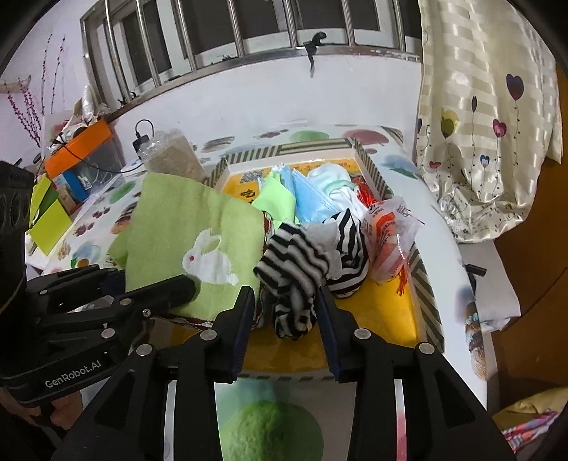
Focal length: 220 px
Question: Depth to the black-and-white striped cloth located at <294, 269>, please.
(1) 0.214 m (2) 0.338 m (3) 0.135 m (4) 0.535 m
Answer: (3) 0.135 m

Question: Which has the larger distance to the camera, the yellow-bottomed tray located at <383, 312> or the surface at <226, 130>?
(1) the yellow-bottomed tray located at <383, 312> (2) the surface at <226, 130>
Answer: (2) the surface at <226, 130>

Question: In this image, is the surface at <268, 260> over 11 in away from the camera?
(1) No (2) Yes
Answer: (1) No

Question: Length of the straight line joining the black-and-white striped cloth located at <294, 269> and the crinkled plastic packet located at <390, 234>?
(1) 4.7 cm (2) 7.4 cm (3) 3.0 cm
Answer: (2) 7.4 cm

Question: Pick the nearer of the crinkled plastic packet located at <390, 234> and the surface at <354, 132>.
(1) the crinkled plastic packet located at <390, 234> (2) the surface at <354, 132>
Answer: (1) the crinkled plastic packet located at <390, 234>

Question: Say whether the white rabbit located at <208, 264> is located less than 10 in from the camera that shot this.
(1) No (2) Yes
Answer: (2) Yes

